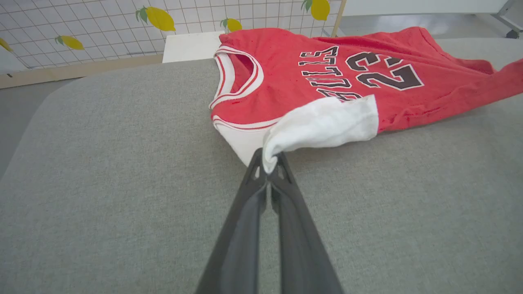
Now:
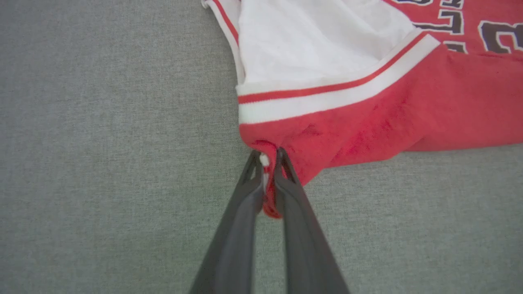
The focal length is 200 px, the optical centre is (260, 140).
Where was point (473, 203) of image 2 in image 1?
[445, 283]
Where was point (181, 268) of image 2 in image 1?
out of view
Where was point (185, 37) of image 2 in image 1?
[210, 177]
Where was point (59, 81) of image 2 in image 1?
[110, 219]
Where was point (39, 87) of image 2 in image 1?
[92, 226]
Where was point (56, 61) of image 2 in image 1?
[107, 202]
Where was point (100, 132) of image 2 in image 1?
[147, 263]
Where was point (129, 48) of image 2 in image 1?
[168, 189]
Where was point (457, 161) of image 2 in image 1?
[423, 250]
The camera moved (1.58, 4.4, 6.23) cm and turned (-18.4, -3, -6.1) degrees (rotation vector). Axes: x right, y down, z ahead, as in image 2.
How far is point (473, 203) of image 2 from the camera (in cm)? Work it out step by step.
Same point in image 1: (445, 283)
Lens distortion: too large to triangulate
Depth: about 12.9 cm
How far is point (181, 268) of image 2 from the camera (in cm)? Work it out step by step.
Same point in image 1: out of view, so can't triangulate
Depth: about 12.4 cm
